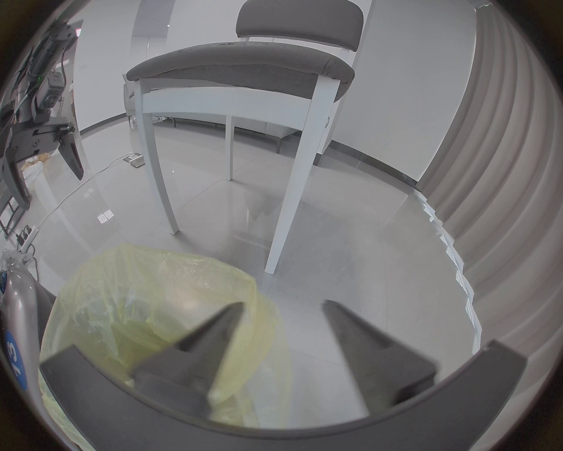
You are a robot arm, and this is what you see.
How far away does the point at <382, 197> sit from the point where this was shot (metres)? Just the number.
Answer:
0.970
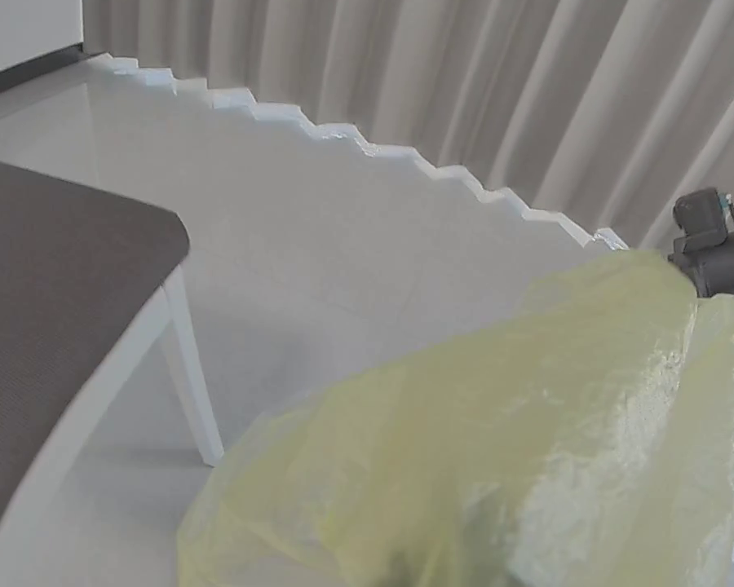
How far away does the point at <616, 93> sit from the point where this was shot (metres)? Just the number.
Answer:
1.038
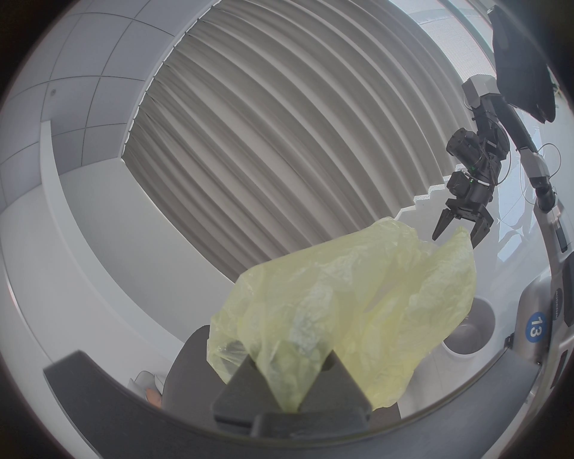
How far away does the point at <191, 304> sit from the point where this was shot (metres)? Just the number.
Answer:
1.448
